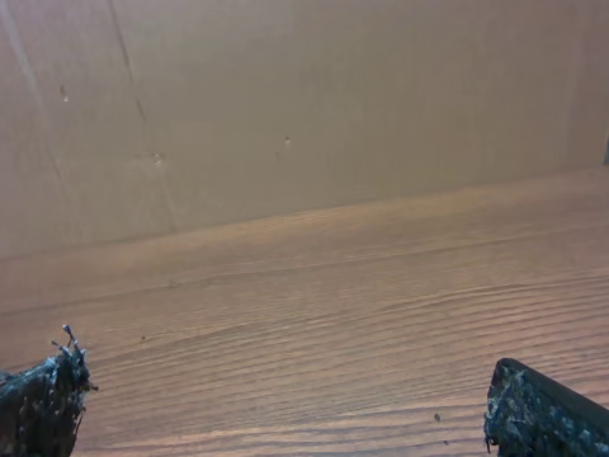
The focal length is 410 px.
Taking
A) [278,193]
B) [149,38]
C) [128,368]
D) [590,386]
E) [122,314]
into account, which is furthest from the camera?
[278,193]

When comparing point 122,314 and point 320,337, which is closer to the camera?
point 320,337

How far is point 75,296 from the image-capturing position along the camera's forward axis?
0.51m

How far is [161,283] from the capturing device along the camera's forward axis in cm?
50.0

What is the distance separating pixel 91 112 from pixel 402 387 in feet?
1.73

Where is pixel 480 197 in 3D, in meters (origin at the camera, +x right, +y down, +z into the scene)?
(0.247, -0.044, 0.587)

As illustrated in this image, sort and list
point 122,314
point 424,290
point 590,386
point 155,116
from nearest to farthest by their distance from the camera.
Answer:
point 590,386 < point 424,290 < point 122,314 < point 155,116

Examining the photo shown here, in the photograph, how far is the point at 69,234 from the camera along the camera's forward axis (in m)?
0.63

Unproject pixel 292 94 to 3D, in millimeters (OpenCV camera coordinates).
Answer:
(-17, -183, 563)

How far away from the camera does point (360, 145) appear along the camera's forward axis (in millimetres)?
596

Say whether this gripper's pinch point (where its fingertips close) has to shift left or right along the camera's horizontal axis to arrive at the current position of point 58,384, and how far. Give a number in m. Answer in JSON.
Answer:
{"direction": "left", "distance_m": 0.047}

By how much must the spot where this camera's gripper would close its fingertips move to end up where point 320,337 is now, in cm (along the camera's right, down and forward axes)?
(1.7, 6.4, 28.0)

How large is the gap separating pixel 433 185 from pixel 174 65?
1.334 feet

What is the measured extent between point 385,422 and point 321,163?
1.288 feet

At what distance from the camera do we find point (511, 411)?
88mm

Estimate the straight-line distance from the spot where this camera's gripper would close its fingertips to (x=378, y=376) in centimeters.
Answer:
25.1

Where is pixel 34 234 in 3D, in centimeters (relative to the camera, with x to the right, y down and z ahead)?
(-42.4, 0.9, 63.0)

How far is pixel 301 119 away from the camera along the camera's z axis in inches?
22.75

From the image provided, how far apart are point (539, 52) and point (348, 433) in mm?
543

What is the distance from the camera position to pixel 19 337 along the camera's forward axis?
443mm

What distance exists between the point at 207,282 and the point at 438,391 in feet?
0.94

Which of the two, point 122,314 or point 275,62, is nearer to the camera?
point 122,314

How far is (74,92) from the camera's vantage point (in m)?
0.55

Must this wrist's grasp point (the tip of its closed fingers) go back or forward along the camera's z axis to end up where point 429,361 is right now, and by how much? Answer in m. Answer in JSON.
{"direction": "forward", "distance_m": 0.237}

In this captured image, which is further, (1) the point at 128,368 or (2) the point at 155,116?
(2) the point at 155,116

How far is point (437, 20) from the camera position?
1.748 feet

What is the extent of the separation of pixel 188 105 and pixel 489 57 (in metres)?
0.41
